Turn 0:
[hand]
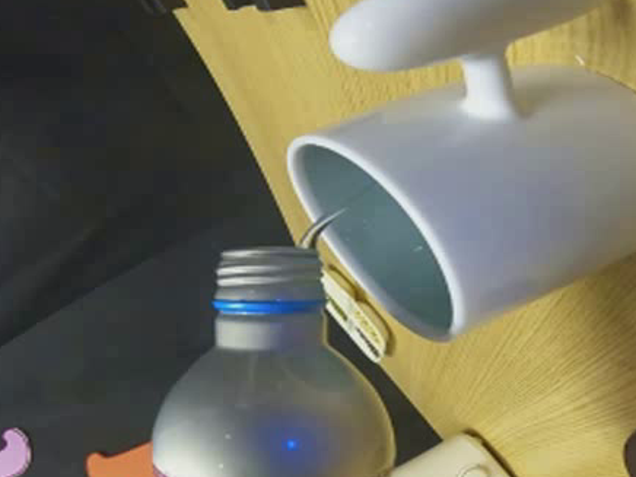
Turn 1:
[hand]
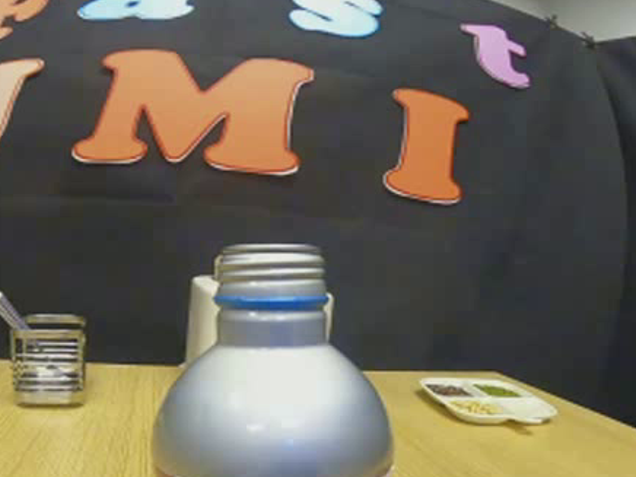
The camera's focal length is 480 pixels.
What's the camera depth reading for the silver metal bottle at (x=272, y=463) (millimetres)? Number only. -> 88
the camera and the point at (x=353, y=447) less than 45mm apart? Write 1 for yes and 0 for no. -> 0
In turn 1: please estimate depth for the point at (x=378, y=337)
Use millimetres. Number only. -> 894
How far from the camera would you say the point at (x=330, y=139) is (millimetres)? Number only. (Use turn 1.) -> 894
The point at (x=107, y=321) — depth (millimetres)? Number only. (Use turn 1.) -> 770
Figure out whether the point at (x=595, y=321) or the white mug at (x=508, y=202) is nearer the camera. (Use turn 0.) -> white mug at (x=508, y=202)
